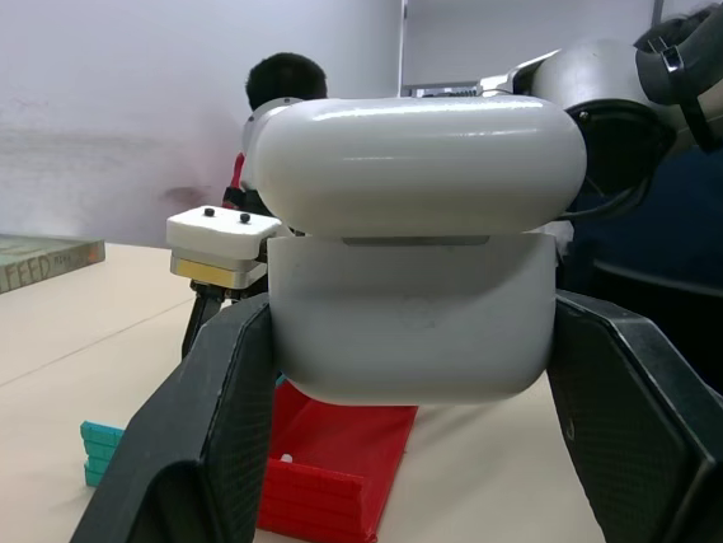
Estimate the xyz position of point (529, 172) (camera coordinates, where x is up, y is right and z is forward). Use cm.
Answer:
(1.4, 2.4, 7.3)

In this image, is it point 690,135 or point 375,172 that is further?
point 690,135

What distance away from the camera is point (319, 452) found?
286 millimetres

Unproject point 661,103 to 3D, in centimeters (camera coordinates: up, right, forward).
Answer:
(9.0, 16.1, 26.7)

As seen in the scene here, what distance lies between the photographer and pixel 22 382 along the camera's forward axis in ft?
1.247

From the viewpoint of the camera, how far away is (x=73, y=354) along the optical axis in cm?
43.3

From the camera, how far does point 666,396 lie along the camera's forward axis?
62mm

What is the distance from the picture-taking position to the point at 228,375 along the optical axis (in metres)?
0.068

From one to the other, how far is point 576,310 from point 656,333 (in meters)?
0.014

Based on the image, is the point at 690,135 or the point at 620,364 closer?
the point at 620,364

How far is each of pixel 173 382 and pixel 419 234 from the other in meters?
0.043

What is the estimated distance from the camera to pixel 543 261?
0.283ft

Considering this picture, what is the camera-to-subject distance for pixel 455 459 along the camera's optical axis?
295mm

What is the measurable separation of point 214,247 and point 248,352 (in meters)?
0.174

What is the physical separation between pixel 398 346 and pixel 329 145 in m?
0.036

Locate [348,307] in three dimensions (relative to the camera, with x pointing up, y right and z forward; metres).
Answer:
(-0.006, -0.002, 0.086)

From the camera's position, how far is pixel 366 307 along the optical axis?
0.283ft

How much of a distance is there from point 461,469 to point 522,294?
23.0 centimetres

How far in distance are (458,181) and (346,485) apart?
6.69 inches

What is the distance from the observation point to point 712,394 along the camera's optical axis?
0.204 ft

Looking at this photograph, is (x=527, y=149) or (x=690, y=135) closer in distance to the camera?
(x=527, y=149)
